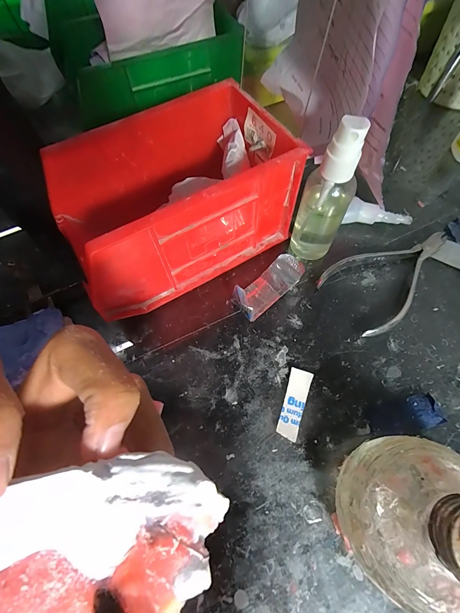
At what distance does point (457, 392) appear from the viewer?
0.199 meters

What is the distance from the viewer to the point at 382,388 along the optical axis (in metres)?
0.202

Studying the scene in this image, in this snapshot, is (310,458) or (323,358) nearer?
(310,458)

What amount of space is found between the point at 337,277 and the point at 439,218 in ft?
0.400

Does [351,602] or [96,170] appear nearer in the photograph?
[351,602]

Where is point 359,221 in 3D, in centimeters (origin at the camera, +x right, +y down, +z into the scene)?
(11.8, -7.7, 25.6)

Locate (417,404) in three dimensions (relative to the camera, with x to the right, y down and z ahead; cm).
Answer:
(12.7, 6.7, 19.2)

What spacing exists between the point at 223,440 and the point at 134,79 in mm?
302

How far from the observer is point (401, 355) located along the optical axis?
21.1cm

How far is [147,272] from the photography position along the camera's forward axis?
0.200 m

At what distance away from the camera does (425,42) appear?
330mm

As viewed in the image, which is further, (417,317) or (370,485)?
(417,317)

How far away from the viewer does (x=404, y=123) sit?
0.356 metres

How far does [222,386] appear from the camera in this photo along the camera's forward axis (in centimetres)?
20.5

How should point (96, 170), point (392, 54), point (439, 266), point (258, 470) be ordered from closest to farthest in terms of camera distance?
point (392, 54), point (258, 470), point (96, 170), point (439, 266)

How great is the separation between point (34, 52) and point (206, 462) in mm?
536

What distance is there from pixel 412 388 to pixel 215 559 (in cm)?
16.9

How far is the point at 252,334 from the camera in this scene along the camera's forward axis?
222mm

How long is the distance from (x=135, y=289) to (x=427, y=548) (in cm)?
21.3

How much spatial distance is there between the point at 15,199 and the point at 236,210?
0.595 ft

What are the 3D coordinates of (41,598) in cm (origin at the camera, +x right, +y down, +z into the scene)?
(-4.8, 7.5, 7.2)

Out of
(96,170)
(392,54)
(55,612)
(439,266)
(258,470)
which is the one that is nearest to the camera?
(55,612)

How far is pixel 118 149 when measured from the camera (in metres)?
0.205
